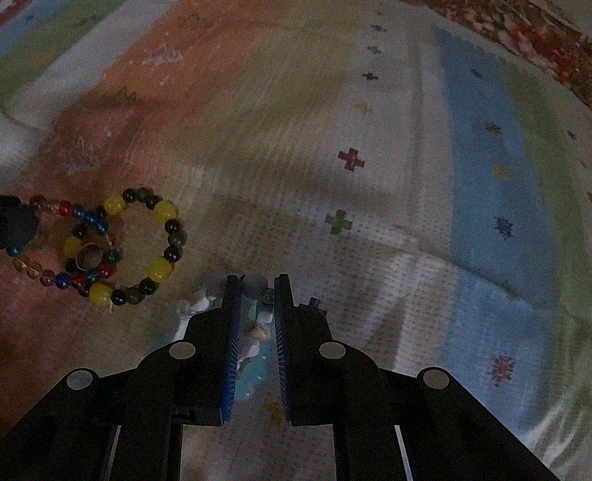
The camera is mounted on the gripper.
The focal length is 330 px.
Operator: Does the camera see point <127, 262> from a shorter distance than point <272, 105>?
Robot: Yes.
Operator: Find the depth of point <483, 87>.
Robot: Roughly 328 millimeters.
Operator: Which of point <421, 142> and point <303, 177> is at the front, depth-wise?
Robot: Point <303, 177>.
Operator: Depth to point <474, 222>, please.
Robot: Roughly 228 millimeters.
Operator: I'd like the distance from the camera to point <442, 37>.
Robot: Roughly 370 millimeters.
